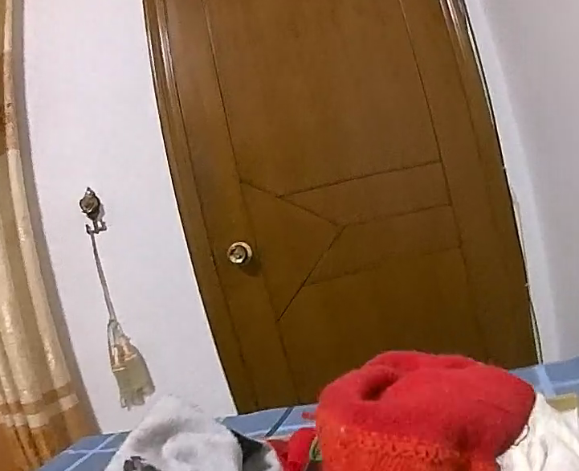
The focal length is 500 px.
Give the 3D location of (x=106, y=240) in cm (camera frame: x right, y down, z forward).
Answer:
(-51.0, -0.7, 131.3)

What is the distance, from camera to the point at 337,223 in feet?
4.316

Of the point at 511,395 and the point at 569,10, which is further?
the point at 569,10

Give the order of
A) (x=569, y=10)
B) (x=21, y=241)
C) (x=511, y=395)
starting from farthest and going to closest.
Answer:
(x=21, y=241) > (x=569, y=10) > (x=511, y=395)

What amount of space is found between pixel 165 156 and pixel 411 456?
51.71 inches

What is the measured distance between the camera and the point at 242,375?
131.1 centimetres

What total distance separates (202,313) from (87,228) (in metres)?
0.412

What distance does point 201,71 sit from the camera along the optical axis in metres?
1.319

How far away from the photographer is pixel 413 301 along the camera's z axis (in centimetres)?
131.1

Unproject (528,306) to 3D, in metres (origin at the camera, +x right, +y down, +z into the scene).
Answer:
(0.692, 0.192, 1.312)

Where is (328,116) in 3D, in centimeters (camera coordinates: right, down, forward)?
(9.5, -32.3, 131.8)

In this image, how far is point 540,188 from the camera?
1236 mm

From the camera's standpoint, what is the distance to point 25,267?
4.025 feet

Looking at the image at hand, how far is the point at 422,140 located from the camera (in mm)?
1316

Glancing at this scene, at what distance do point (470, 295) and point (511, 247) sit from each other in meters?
0.188

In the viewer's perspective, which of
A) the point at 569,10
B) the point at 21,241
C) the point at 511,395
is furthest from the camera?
the point at 21,241

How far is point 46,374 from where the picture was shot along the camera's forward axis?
1.207 meters

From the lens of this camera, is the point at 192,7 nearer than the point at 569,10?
No

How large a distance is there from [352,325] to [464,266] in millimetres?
353

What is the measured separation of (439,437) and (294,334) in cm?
124.8

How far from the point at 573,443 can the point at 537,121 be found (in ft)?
3.746

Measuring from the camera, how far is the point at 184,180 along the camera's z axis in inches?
51.79
